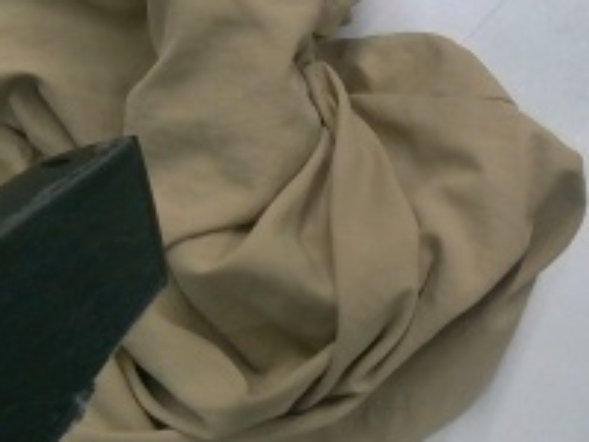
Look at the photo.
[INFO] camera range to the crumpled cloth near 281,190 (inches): 7
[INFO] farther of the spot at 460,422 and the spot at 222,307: spot at 460,422
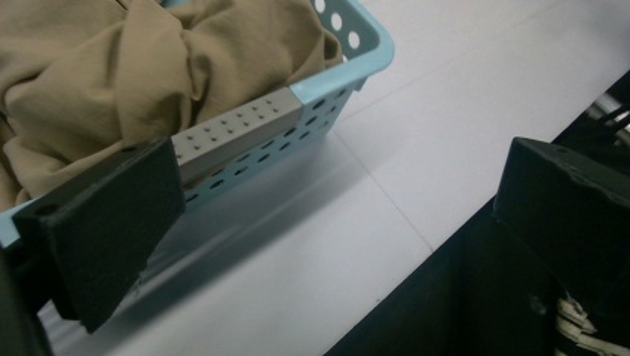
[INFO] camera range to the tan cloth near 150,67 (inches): 4
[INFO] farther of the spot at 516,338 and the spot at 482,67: spot at 482,67
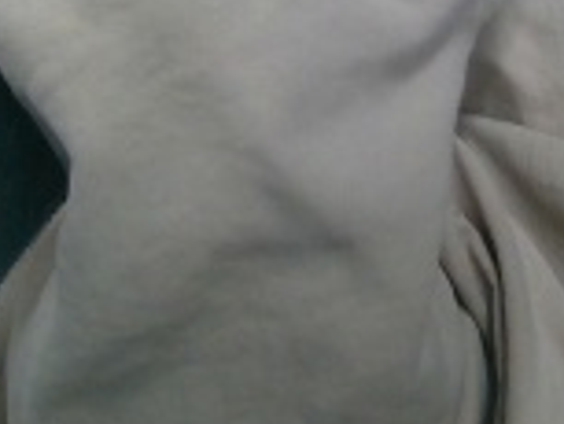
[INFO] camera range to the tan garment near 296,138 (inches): 3
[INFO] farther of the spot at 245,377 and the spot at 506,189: spot at 506,189
